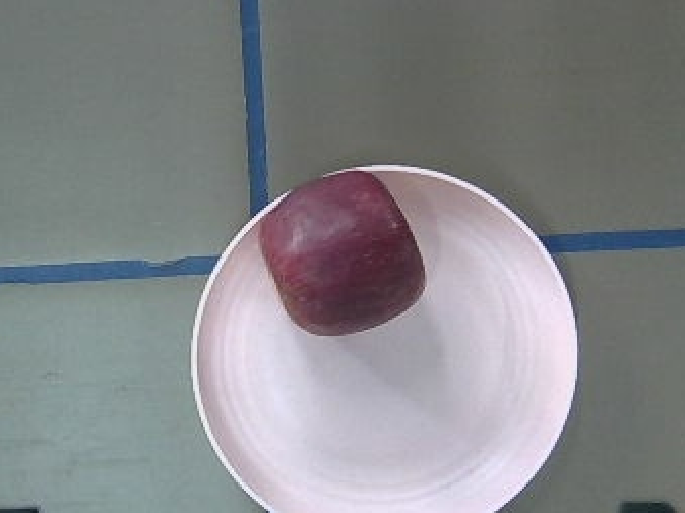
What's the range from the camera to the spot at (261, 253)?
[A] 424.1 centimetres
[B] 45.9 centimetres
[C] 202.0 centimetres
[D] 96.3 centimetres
[B] 45.9 centimetres
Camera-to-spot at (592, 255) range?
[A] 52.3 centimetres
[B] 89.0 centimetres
[A] 52.3 centimetres
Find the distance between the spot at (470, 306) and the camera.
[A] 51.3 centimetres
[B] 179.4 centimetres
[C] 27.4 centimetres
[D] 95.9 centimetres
[A] 51.3 centimetres
